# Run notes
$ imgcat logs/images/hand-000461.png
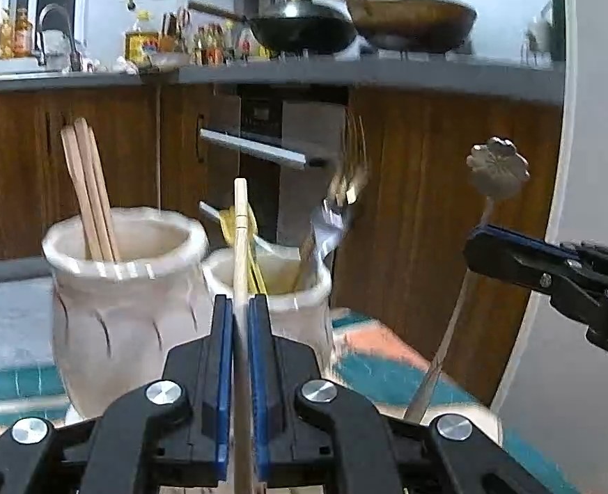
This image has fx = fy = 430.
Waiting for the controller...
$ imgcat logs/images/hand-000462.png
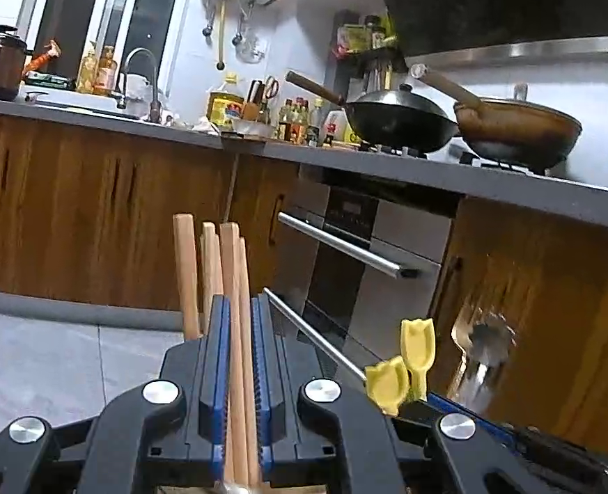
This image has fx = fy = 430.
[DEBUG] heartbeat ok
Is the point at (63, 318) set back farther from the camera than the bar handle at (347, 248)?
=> yes
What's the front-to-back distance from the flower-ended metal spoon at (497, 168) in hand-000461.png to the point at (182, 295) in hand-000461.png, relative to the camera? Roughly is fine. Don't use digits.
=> four centimetres
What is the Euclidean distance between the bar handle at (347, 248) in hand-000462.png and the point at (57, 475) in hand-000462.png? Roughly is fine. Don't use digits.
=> seventy-eight centimetres
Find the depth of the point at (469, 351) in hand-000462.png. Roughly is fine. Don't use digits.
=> twenty-three centimetres
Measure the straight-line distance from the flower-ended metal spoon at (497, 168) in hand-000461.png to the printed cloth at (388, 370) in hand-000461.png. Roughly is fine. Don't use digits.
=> twenty-five centimetres
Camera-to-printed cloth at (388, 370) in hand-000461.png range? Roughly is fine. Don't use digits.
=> thirty-six centimetres
